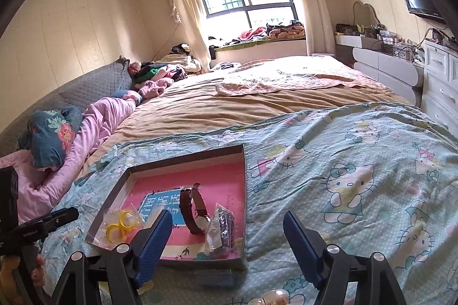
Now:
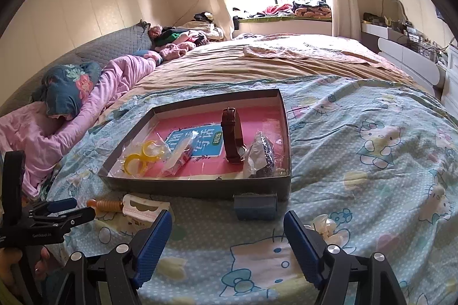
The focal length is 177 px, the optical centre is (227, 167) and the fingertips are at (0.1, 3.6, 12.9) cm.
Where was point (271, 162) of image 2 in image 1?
[225, 241]
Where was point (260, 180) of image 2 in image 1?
[215, 261]
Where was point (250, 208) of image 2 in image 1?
[209, 283]
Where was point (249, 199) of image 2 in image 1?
[208, 276]
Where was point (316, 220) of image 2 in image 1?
[265, 294]
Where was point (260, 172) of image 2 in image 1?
[217, 251]
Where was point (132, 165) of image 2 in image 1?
[113, 233]
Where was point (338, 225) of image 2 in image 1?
[293, 291]
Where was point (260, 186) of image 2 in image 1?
[217, 264]
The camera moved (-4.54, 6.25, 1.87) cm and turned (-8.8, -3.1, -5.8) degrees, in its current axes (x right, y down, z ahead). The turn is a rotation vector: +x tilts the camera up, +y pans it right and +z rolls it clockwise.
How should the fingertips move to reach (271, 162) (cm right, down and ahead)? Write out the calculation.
Match in image 1: (225, 241)
Lens distortion: too large to triangulate
Estimated depth ~ 18.6 cm
Right of the camera = (x - centre x) * depth / focal length = (271 - 227) * 18.6 / 177 = 4.6 cm
Down from the camera = (y - centre y) * depth / focal length = (162 - 167) * 18.6 / 177 = -0.5 cm
Offset = (right, down, depth) - fingertips = (4.6, -0.5, 18.6) - (0.1, 3.6, 12.9) = (4.5, -4.1, 5.7) cm
If I closed now, would that point be between the fingertips? no
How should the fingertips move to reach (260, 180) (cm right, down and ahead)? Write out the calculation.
Match in image 1: (215, 261)
Lens distortion: too large to triangulate
Estimated depth ~ 17.1 cm
Right of the camera = (x - centre x) * depth / focal length = (260 - 227) * 17.1 / 177 = 3.2 cm
Down from the camera = (y - centre y) * depth / focal length = (180 - 167) * 17.1 / 177 = 1.3 cm
Offset = (right, down, depth) - fingertips = (3.2, 1.3, 17.1) - (0.1, 3.6, 12.9) = (3.1, -2.3, 4.2) cm
If I closed now, would that point be between the fingertips? no
